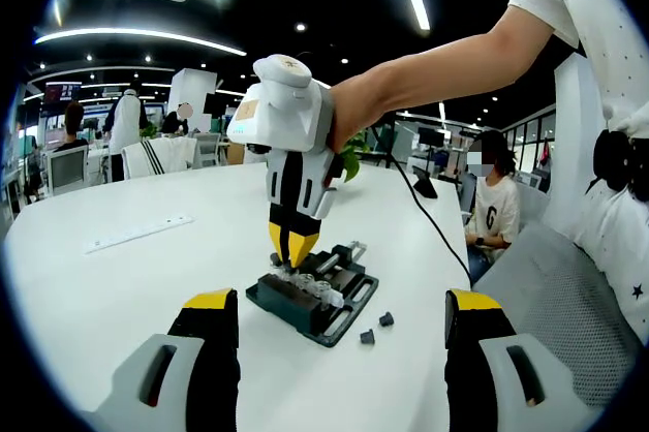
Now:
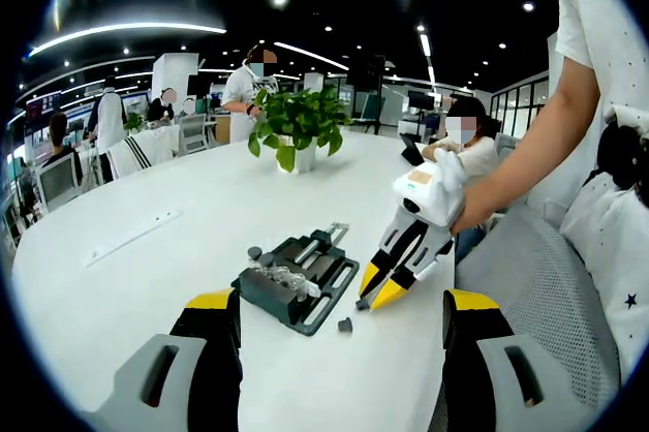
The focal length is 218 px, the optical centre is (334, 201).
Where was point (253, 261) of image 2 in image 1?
[275, 267]
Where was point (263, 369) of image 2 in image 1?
[277, 379]
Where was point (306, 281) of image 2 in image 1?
[331, 290]
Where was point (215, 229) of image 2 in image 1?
[229, 238]
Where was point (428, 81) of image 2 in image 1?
[438, 117]
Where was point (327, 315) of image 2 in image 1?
[347, 328]
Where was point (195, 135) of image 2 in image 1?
[208, 154]
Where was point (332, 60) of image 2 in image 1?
hidden
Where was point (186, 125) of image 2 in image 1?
[200, 142]
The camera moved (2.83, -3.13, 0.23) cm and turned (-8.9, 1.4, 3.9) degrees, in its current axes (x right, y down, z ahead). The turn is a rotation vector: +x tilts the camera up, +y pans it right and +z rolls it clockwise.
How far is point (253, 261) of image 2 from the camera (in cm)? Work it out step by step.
Same point in image 1: (275, 267)
Lens distortion: too large to triangulate
Depth by eye ≈ 25.6 cm
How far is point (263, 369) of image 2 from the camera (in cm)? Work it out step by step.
Same point in image 1: (277, 379)
Lens distortion: too large to triangulate
Depth by eye ≈ 17.1 cm
